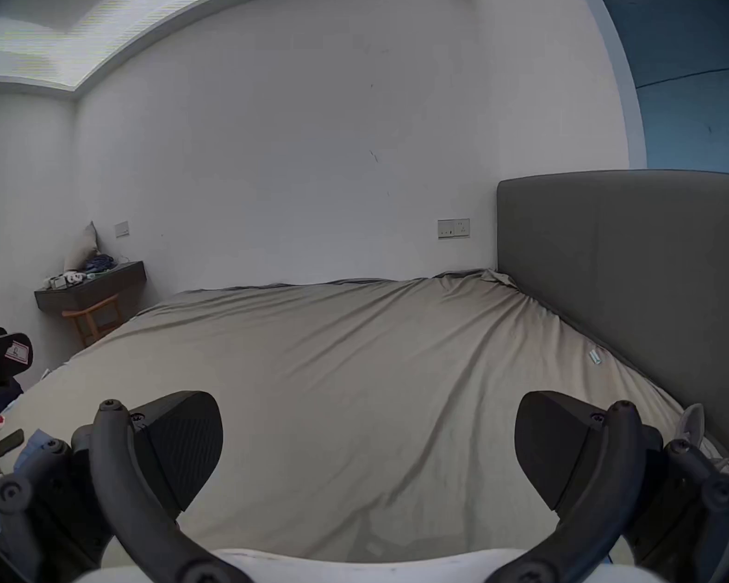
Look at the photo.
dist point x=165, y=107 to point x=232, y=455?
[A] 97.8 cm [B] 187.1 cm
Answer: B
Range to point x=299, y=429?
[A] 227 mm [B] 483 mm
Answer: B
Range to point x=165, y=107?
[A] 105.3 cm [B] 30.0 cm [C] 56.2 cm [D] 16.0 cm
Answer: A
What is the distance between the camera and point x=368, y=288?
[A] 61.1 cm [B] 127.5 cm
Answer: B
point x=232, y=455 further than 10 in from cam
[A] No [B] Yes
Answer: B
